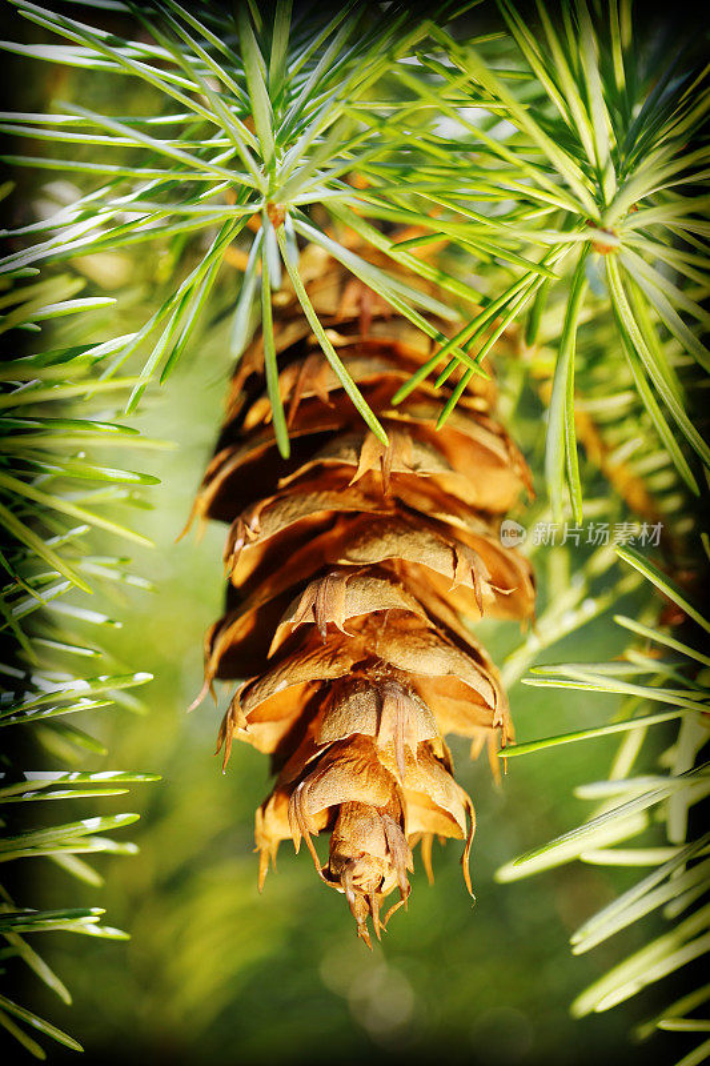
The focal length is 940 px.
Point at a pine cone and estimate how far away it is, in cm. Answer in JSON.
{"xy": [360, 588], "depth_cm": 8.9}
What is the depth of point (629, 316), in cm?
8.9
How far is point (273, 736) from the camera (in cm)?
9.8
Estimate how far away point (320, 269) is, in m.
0.111
